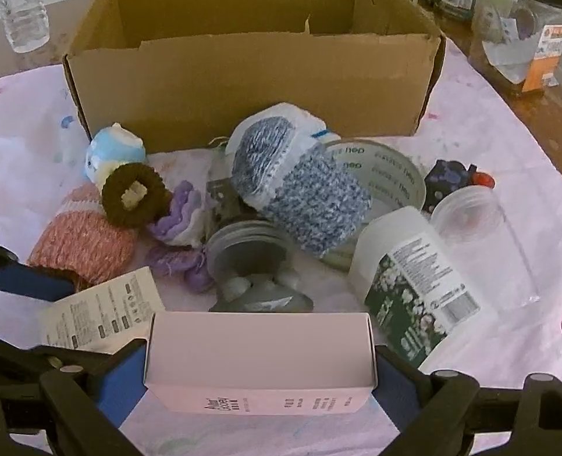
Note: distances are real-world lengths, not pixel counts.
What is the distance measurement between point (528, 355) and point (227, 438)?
0.650 ft

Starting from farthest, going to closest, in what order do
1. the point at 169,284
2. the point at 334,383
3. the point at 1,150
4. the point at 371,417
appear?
the point at 1,150 > the point at 169,284 > the point at 371,417 > the point at 334,383

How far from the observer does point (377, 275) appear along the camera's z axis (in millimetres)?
234

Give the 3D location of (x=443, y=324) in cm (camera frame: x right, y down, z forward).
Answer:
(7.9, 4.6, 19.7)

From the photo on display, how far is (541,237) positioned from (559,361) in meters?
0.110

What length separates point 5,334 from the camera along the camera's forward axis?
9.56 inches

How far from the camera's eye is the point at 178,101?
1.046 feet

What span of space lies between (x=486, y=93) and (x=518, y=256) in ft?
0.779

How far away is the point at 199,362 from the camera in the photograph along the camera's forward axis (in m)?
0.128

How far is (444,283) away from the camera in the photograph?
0.683ft

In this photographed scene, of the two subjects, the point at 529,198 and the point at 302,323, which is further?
the point at 529,198

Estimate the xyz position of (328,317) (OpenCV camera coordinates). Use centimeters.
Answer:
(1.6, 2.9, 13.9)

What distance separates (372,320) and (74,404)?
21.0cm

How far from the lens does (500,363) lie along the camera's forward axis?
0.242m

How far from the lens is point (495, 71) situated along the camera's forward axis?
18.08 inches

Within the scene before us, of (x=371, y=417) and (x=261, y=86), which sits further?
(x=261, y=86)

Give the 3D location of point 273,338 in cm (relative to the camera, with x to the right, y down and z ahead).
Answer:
(-0.2, 3.5, 13.4)

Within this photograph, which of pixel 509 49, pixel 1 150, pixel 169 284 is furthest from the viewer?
pixel 509 49

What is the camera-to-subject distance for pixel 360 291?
0.862 feet

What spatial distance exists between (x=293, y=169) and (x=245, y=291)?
0.070 m

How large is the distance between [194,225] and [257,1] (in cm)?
32.9

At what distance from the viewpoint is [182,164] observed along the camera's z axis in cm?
35.0

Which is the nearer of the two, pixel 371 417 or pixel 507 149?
pixel 371 417
